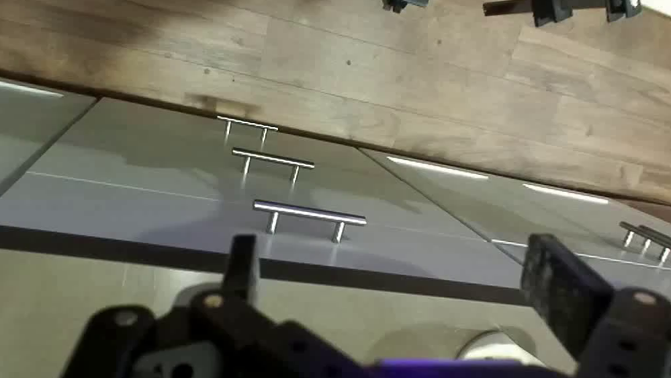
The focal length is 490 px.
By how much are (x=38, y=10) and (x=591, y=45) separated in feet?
4.874

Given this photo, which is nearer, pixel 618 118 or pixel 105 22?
pixel 105 22

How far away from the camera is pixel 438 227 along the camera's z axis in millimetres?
754

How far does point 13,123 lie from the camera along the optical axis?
747 mm

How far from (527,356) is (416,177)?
2.142ft

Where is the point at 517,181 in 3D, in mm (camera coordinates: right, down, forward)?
(517, -21, 1448)

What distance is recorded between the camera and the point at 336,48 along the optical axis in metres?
1.326

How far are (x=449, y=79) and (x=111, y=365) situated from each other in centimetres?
142.3

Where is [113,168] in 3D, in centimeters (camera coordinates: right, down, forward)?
(-29.6, -2.7, 64.0)

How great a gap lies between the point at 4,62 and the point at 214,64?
49.5cm

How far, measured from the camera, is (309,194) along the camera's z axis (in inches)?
29.51

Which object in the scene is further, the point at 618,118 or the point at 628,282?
the point at 618,118

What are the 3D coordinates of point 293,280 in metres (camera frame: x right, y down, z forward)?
(-0.035, 0.077, 0.413)

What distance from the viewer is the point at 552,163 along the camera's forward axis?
1.585m

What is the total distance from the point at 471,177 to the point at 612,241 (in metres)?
0.418

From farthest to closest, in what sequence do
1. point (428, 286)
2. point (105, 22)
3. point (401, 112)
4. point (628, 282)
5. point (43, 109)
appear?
point (401, 112) → point (105, 22) → point (43, 109) → point (628, 282) → point (428, 286)

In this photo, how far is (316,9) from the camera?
4.218 feet

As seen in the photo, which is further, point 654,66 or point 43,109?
point 654,66

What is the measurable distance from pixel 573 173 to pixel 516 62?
1.377ft

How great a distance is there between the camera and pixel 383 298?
439 mm

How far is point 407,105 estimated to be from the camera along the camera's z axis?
141.4cm

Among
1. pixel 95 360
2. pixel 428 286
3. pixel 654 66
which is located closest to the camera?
pixel 95 360

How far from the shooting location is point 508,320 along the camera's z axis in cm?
48.2
